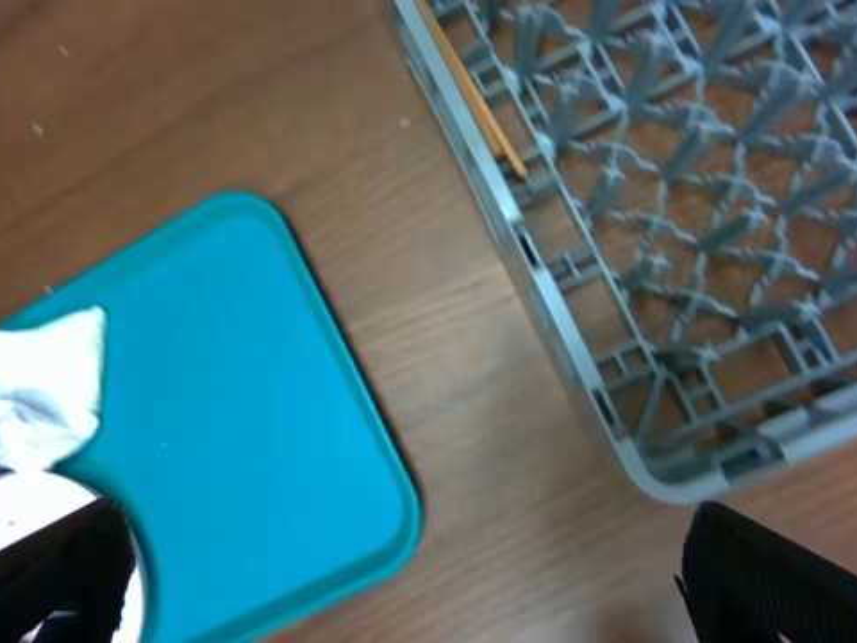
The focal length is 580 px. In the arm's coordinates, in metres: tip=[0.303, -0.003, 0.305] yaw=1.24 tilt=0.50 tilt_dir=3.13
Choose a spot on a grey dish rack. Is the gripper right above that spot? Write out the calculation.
Grey dish rack: at (734, 222)
Where the gripper would land: (484, 387)
Offset right in the picture ≈ 0.144 m
Offset up in the picture ≈ 0.100 m
Picture right, in the arm's axes = (cos(yaw), sin(yaw)) = (cos(1.24), sin(1.24)) = (0.325, 0.946)
Picture up, in the arm's axes = (-sin(yaw), cos(yaw)) = (-0.946, 0.325)
Move = offset right × picture right + offset up × picture up = 0.144 × (0.325, 0.946) + 0.100 × (-0.946, 0.325) = (-0.048, 0.169) m
Goal = tip + move = (0.303, -0.003) + (-0.048, 0.169) = (0.255, 0.166) m
Distance to move = √((-0.048)² + 0.169²) = 0.176 m
Lined up (within 0.02 m)? 0.176 ≥ 0.02, so no
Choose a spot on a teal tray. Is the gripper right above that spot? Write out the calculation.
Teal tray: at (241, 454)
Where the gripper would land: (484, 387)
Offset right in the picture ≈ -0.180 m
Offset up in the picture ≈ -0.053 m
Picture right, in the arm's axes = (cos(yaw), sin(yaw)) = (cos(1.24), sin(1.24)) = (0.325, 0.946)
Picture up, in the arm's axes = (-sin(yaw), cos(yaw)) = (-0.946, 0.325)
Move = offset right × picture right + offset up × picture up = -0.180 × (0.325, 0.946) + (-0.053) × (-0.946, 0.325) = (-0.008, -0.188) m
Goal = tip + move = (0.303, -0.003) + (-0.008, -0.188) = (0.295, -0.191) m
Distance to move = √((-0.008)² + (-0.188)²) = 0.188 m
Lined up (within 0.02 m)? 0.188 ≥ 0.02, so no
